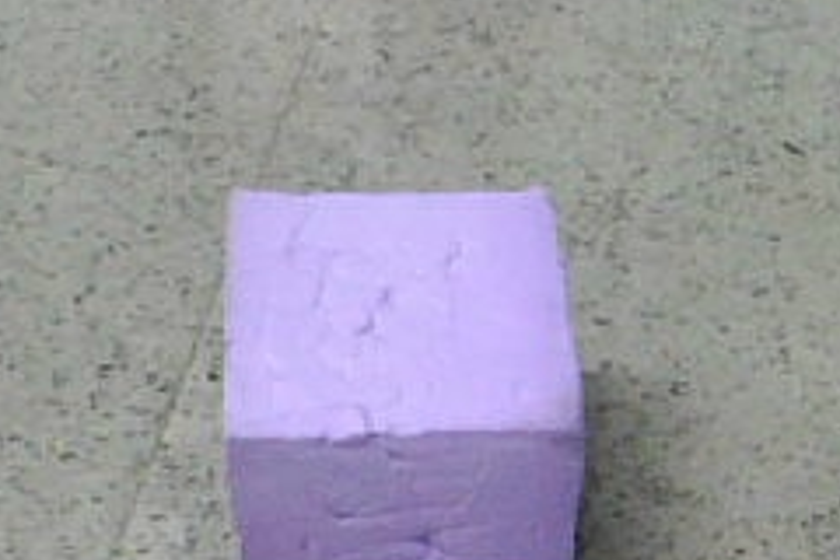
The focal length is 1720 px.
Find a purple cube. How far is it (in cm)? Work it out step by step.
Pixel: (400, 344)
Edge pixels: (229, 423), (583, 419)
Size in the image = √((583 − 229)² + (423 − 419)²) = 354 px
True size ≈ 5.6 cm
Depth = focal length × true size / size in the image = 1720 × 5.6 / 354 = 27.2 cm
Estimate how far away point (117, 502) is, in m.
0.336
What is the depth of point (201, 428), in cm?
35.0
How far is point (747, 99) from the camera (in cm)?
43.1
